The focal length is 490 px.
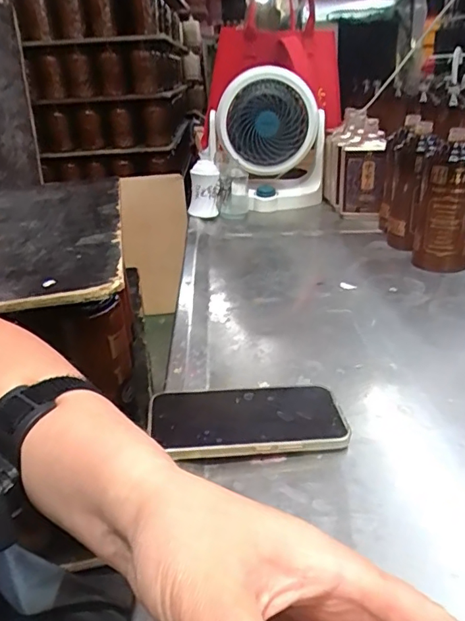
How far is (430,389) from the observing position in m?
0.454

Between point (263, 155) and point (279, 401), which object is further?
point (263, 155)

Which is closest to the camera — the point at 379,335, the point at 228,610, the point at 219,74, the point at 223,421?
the point at 228,610

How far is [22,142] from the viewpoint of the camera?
5.329ft

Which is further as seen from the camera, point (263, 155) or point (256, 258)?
point (263, 155)

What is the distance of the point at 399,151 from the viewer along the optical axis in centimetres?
77.3

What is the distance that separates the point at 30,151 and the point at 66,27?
0.411 m

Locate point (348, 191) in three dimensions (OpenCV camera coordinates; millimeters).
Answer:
(220, -226, 938)

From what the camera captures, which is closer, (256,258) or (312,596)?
(312,596)

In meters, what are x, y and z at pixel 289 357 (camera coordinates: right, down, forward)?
(0.059, 0.049, 0.510)

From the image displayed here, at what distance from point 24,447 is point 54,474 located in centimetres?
2.8

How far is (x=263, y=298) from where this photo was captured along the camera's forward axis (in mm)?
649

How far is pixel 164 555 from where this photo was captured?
17.2 cm

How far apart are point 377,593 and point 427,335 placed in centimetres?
42.6

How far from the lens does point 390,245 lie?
2.648 feet

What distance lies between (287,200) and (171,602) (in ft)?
2.961

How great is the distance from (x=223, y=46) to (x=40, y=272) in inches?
29.01

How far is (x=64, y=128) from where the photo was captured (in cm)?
177.6

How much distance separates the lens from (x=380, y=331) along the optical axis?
56.0 centimetres

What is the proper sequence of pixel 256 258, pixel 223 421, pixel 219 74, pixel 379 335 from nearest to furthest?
pixel 223 421
pixel 379 335
pixel 256 258
pixel 219 74

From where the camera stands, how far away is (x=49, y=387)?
0.294 m

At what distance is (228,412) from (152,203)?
1491mm

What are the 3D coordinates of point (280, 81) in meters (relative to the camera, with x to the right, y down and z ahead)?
(0.090, -0.433, 0.931)
